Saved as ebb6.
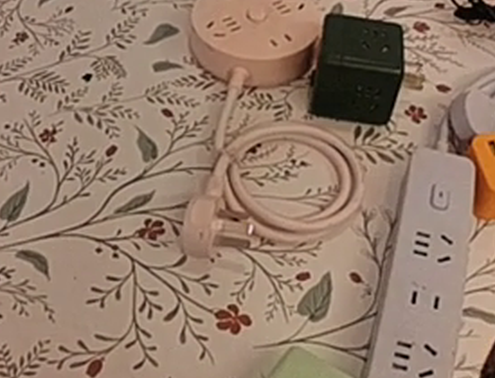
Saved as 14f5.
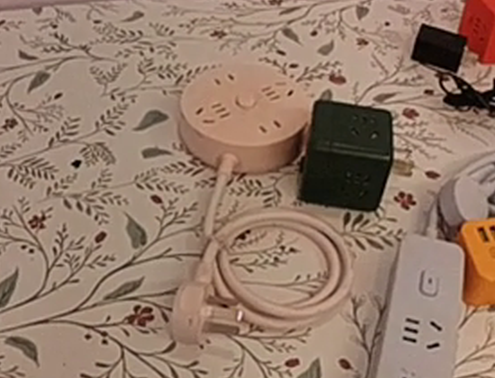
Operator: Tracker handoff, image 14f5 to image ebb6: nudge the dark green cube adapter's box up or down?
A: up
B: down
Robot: A
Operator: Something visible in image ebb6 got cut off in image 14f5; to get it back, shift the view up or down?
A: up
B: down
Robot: B
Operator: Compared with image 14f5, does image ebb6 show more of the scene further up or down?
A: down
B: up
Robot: A
